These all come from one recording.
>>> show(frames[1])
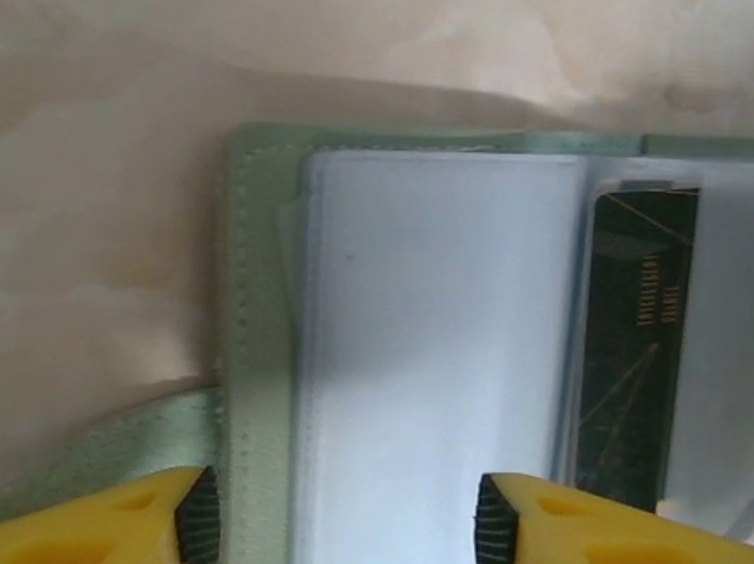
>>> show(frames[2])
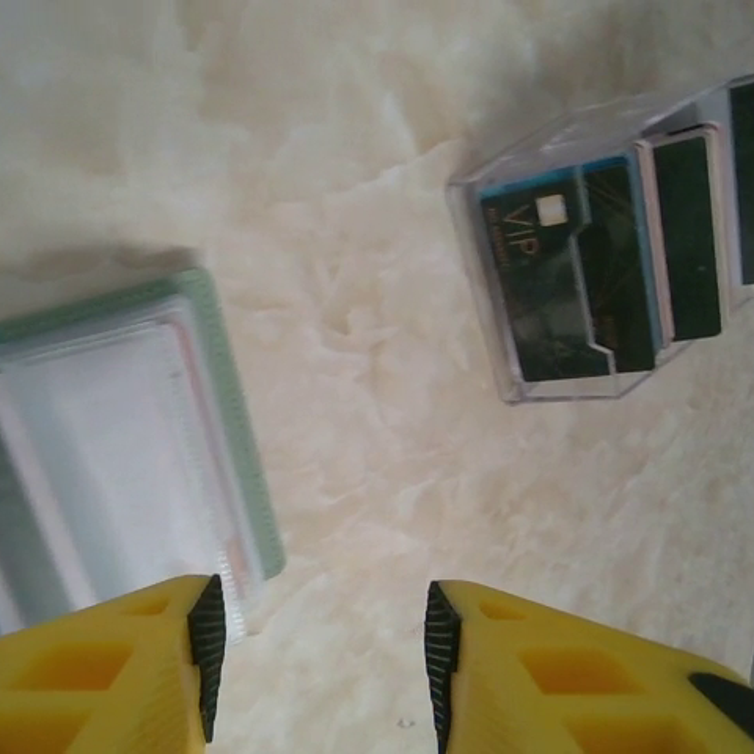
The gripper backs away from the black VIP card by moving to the left.
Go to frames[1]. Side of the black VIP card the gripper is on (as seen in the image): left
